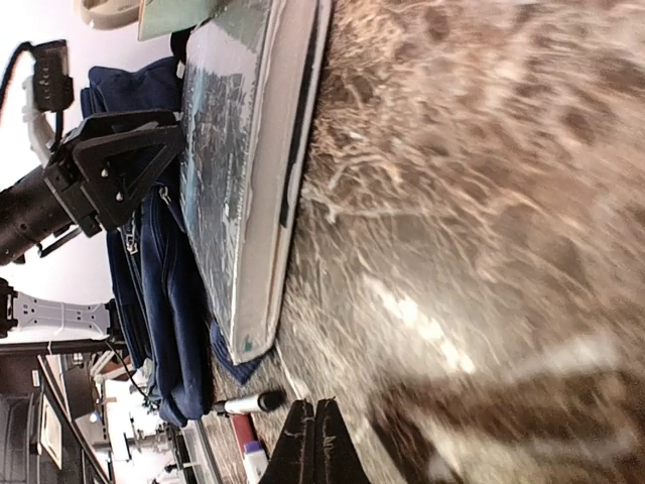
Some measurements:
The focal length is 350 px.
Which is closer to where the photo was taken from, pixel 452,445 or the book at pixel 243,172?
The closer one is pixel 452,445.
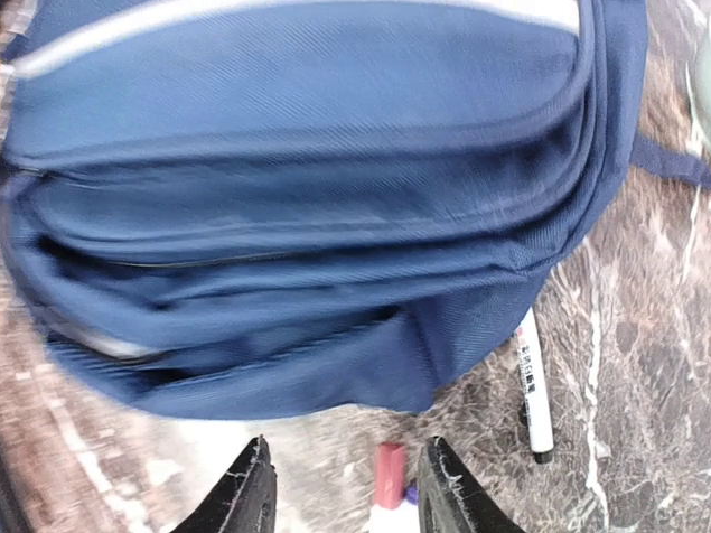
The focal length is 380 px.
Which is closer to where the photo was taken from, pixel 34,225 or the black-tipped white pen at pixel 533,390?
The closer one is pixel 34,225.
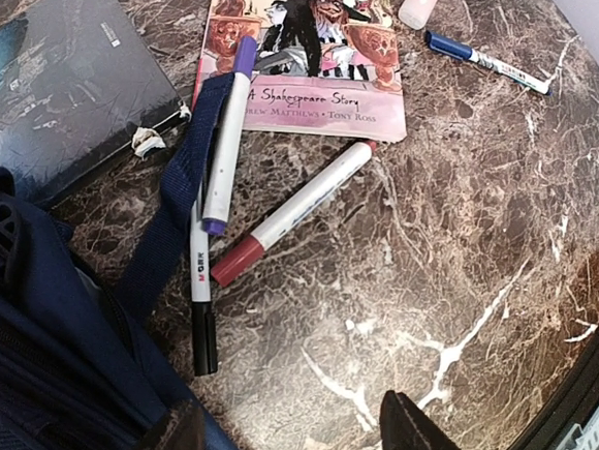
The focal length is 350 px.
Which is closer to where the photo was taken from, pixel 476,360 or pixel 533,50?
The closer one is pixel 476,360.
